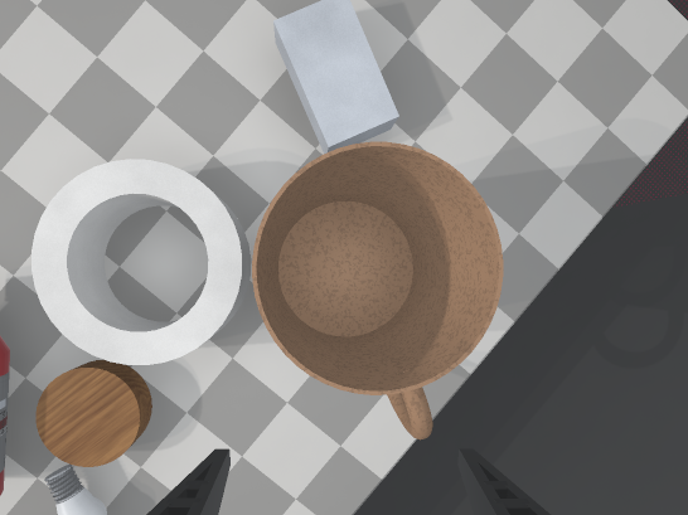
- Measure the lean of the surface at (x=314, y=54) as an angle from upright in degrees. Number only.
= 90
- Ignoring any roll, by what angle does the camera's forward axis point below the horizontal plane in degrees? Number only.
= 84
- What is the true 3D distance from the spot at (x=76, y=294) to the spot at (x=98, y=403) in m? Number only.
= 0.07
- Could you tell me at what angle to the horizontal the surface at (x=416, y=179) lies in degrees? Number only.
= 89
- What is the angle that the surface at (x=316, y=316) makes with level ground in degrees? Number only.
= 0
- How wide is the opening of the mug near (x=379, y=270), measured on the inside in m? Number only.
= 0.10
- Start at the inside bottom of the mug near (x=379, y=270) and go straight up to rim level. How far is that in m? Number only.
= 0.12
